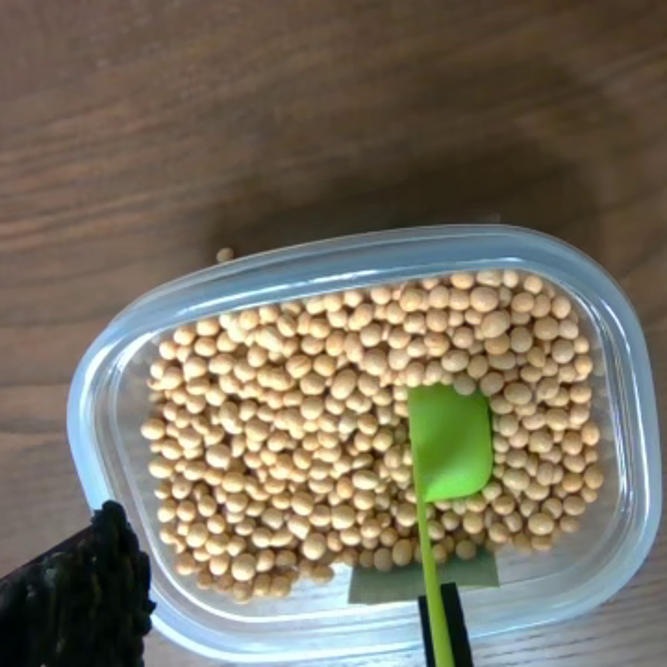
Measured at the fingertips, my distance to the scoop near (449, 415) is 0.081 m.
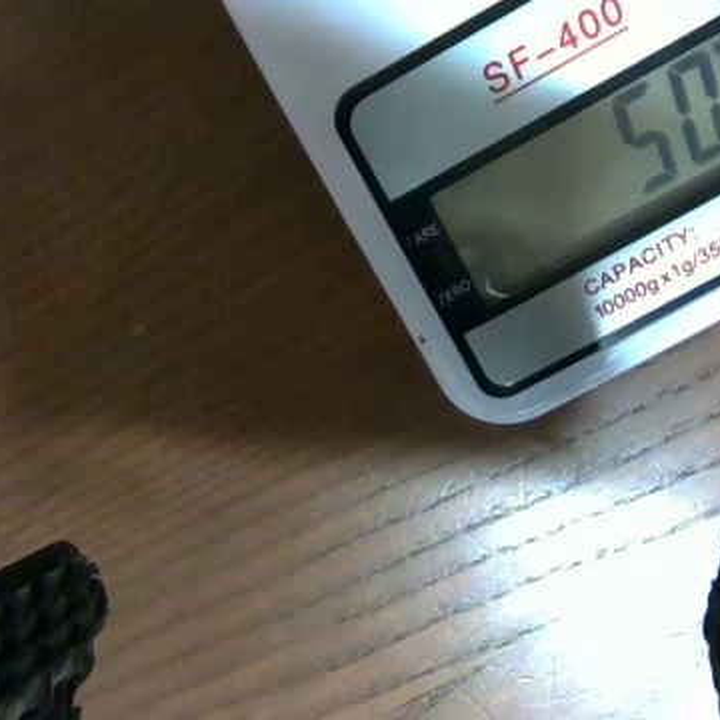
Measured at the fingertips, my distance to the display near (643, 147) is 0.078 m.
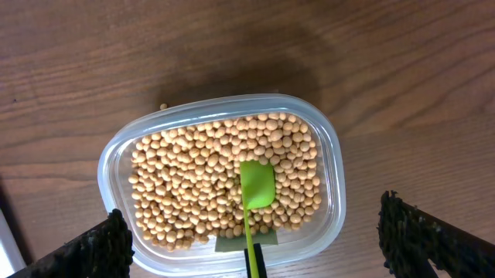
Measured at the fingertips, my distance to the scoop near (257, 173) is 0.082 m.
